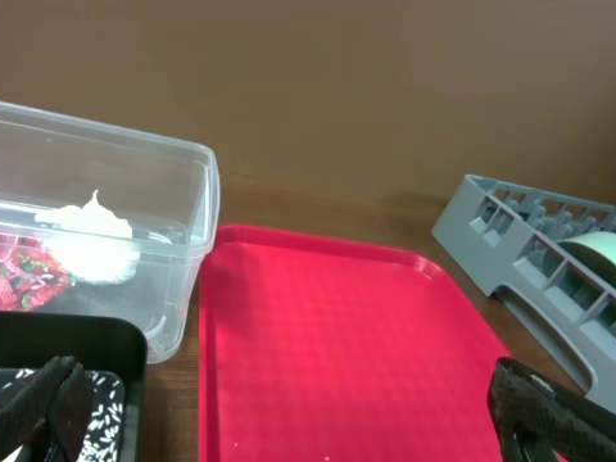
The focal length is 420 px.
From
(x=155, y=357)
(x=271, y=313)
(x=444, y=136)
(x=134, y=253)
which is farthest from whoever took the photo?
(x=444, y=136)

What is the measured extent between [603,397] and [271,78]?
51.0cm

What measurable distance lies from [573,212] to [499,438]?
2.409 ft

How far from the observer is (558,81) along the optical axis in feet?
2.15

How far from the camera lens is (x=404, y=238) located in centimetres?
61.0

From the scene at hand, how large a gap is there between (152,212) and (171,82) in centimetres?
20.8

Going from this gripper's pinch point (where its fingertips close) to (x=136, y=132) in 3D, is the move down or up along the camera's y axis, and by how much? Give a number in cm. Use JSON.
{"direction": "up", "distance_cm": 12.4}

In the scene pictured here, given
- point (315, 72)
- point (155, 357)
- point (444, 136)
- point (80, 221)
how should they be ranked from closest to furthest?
point (155, 357), point (80, 221), point (315, 72), point (444, 136)

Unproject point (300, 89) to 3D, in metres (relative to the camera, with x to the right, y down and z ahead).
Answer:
(-0.010, -0.196, 0.574)

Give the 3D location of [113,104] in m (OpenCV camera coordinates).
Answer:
(-0.254, -0.165, 0.531)

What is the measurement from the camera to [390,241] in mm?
584

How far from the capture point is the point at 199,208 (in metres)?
0.36

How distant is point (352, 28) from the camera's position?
0.55m

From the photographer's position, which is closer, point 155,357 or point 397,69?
point 155,357

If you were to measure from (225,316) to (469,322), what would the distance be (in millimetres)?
265

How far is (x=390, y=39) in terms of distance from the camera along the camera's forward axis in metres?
0.57

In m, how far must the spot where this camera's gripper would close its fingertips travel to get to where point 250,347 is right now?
0.25

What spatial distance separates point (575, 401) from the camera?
72mm

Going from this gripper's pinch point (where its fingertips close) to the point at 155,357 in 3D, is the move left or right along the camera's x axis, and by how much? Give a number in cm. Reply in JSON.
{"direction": "left", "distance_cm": 10.4}

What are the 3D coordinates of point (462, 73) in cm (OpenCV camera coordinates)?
(22.5, -22.9, 61.4)

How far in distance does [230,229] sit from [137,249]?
0.22m

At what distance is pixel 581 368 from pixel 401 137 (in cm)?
38.3

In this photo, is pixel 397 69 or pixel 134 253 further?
pixel 397 69

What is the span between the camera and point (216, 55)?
52.8cm

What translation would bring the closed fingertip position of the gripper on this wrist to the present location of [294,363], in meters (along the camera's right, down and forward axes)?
(-0.006, 0.073, 0.238)

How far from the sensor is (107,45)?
49.5cm

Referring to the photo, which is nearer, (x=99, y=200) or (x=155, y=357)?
(x=155, y=357)
